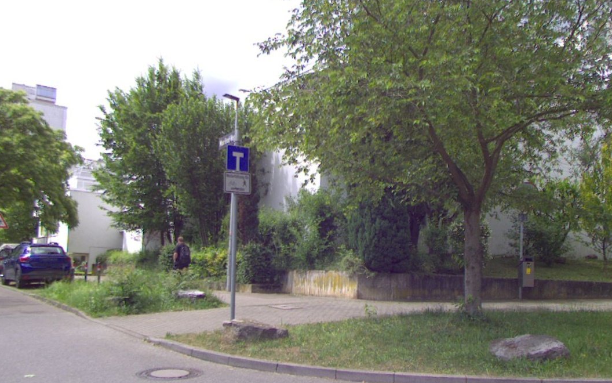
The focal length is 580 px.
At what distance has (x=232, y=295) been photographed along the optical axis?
54.5 ft

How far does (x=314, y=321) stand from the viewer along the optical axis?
34.5 ft

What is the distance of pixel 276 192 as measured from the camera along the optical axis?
81.0ft

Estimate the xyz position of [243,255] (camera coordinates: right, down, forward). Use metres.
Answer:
(-2.06, 2.02, 18.76)

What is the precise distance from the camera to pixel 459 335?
850 centimetres

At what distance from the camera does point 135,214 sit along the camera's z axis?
28127 mm

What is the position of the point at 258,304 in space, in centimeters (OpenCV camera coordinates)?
(-117, 270, 1412)

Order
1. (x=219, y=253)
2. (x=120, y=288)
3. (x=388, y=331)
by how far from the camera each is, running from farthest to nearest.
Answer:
(x=219, y=253) > (x=120, y=288) > (x=388, y=331)

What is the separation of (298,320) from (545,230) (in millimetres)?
10827

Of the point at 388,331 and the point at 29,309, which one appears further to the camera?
the point at 29,309

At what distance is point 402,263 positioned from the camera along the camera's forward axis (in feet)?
52.4

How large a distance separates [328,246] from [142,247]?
1807 cm

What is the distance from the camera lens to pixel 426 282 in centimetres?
1613

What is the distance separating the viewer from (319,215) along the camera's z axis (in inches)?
764

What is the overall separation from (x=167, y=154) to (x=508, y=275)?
13324 mm

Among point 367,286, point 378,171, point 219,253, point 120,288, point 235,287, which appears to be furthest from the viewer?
point 219,253

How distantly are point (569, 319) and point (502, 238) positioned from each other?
1316cm

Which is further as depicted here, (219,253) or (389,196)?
(219,253)

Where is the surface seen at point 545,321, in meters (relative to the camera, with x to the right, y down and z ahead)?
(4.35, 2.29, 10.34)

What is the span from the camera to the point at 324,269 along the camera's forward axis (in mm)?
17368

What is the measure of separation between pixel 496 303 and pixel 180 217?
17.5 m

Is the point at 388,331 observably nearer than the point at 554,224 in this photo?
Yes

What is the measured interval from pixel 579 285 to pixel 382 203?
639 centimetres
